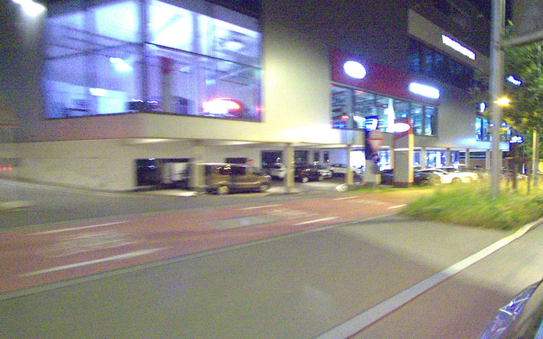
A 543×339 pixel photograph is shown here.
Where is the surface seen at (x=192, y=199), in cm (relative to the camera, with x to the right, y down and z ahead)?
(-284, 103, 1065)

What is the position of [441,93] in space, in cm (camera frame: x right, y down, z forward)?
(1722, -742, 2951)

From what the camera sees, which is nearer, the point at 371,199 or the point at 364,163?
the point at 371,199

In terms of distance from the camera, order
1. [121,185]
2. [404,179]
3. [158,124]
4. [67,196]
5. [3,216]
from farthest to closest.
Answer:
[121,185], [404,179], [158,124], [67,196], [3,216]

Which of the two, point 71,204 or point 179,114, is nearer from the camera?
point 71,204

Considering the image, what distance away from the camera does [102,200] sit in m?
9.67

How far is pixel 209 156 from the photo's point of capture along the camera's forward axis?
2678cm

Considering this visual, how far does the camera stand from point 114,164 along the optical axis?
70.2 feet

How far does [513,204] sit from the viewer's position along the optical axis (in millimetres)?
8203

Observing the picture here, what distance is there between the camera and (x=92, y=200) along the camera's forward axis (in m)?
9.53

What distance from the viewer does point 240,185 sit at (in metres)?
19.3

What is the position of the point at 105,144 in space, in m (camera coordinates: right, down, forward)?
(-11.79, -1.69, 20.96)

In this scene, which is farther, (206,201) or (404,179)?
(404,179)

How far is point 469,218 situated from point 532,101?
6905 mm

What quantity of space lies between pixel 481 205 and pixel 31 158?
901 inches

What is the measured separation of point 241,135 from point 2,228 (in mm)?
10544

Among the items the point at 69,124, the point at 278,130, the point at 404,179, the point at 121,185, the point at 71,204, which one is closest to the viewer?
the point at 71,204

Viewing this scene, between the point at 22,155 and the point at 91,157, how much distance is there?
3.63m

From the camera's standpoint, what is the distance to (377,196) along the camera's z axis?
12.1 meters

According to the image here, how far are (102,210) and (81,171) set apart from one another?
49.2 ft

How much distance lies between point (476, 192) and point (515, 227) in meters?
1.98

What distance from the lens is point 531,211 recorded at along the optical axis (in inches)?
333

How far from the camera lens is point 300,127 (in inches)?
701
